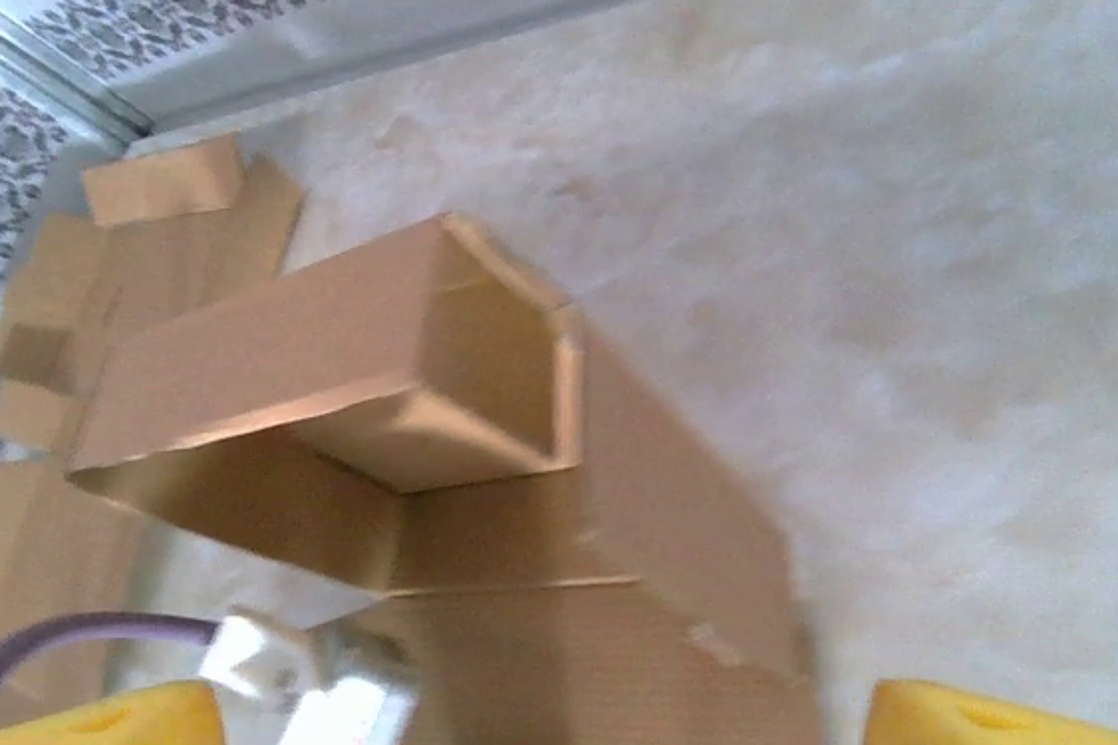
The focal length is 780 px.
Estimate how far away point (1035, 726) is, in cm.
7.6
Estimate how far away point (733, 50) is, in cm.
36.0
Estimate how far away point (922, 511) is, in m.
0.253
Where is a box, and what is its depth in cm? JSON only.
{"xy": [402, 422], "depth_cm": 28.3}
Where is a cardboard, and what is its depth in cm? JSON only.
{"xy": [197, 177], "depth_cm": 57.2}
